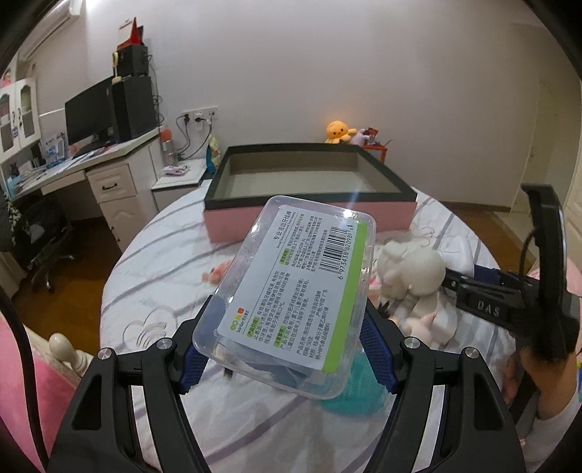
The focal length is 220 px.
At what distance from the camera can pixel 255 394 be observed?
5.20 inches

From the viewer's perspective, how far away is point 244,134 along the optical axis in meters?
1.295

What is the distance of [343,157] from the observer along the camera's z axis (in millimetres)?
442

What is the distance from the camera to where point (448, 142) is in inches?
53.93

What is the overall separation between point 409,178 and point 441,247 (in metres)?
1.615

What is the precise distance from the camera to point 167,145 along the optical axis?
3.770 ft

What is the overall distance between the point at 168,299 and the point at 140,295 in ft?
0.119

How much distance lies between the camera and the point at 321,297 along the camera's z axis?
79 millimetres

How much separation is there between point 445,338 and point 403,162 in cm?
168.7

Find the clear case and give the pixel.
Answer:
(291, 291)

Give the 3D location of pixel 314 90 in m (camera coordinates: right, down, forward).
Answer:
(0.174, -0.918, 1.150)

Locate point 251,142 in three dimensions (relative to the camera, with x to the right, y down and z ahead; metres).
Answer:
(-0.222, -0.627, 1.333)

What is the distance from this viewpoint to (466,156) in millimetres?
1440

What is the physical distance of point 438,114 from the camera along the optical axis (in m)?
1.226

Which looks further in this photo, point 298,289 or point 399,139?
point 399,139

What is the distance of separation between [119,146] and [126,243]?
22.56 inches

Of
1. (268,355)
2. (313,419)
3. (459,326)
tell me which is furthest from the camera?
(459,326)

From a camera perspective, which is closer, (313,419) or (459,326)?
(313,419)
